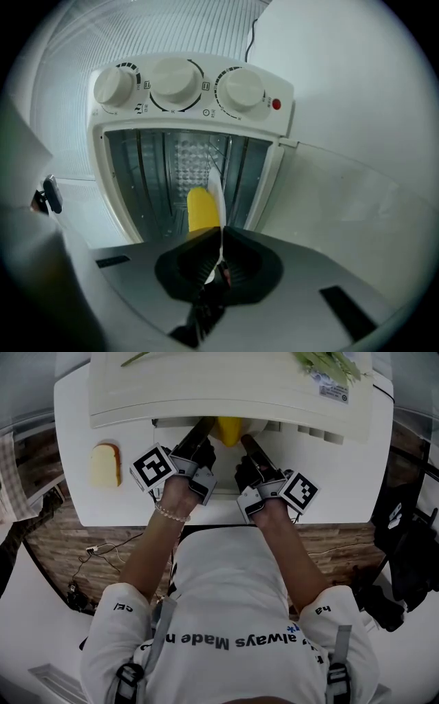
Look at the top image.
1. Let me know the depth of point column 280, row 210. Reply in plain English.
Measured from the camera, point column 280, row 210 is 5.7 inches away.
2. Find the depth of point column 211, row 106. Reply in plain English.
From where the picture was taken, point column 211, row 106 is about 3.3 inches away.
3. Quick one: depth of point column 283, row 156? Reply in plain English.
The camera is separated from point column 283, row 156 by 5.0 inches.
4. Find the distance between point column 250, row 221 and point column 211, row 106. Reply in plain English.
The distance from point column 250, row 221 to point column 211, row 106 is 7.6 inches.
